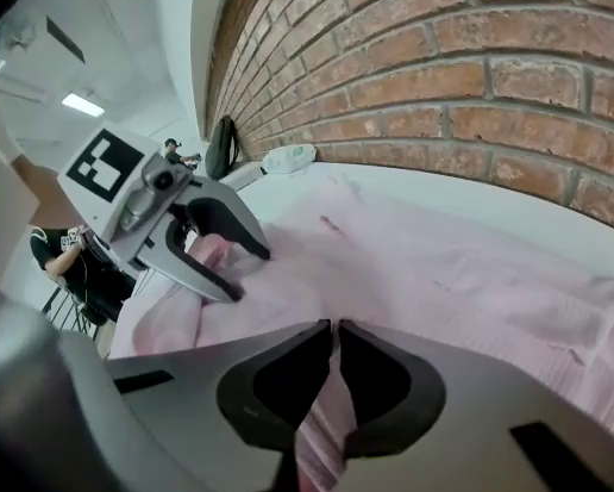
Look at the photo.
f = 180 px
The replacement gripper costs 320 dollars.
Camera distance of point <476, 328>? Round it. about 3 inches
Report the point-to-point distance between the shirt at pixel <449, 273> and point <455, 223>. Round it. about 3 inches
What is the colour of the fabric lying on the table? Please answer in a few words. Light pink.
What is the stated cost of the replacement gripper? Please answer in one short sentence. The replacement gripper costs 320 dollars.
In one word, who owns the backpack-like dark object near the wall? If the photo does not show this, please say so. Unknown.
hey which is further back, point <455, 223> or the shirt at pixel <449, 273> point <455, 223>
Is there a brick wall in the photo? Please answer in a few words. Yes, there is.
